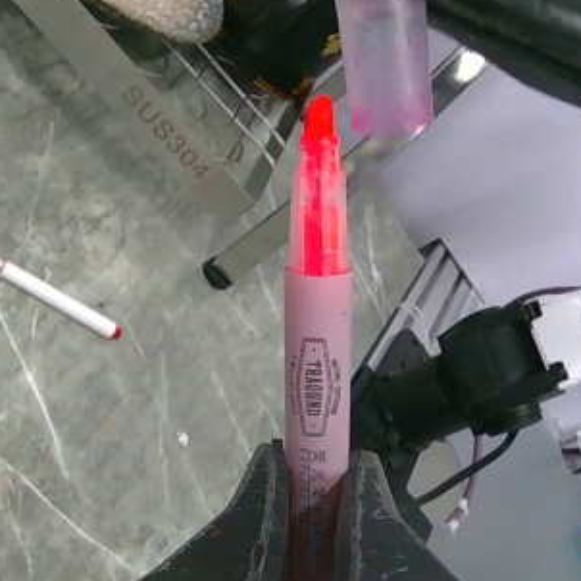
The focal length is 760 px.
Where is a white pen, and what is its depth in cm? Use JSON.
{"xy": [74, 308], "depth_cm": 40.7}
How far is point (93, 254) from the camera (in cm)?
44.0
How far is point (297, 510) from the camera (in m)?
0.11
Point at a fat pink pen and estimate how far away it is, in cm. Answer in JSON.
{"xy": [316, 274], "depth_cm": 11.7}
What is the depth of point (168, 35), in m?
0.49
